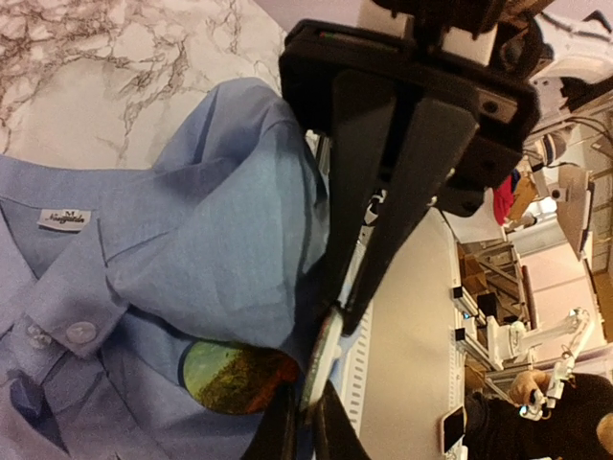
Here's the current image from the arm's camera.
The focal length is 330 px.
1. how much do we shift the wrist sideways to center the fingers on the white button located at <81, 333>
Answer in centimeters. No need to be exact. Reply in plain English.
Roughly 10cm to the left for the white button located at <81, 333>.
2. What is the full left/right, up/down, forward/back move of the jaws toward the shirt located at <203, 244> in centimeters? No need to be exact. Reply in plain English.
3cm to the left, 4cm up and 3cm forward from the fingertips.
3. how far ahead along the gripper direction is the white button located at <81, 333>
Answer in centimeters. No need to be exact. Reply in plain English.
2cm forward.
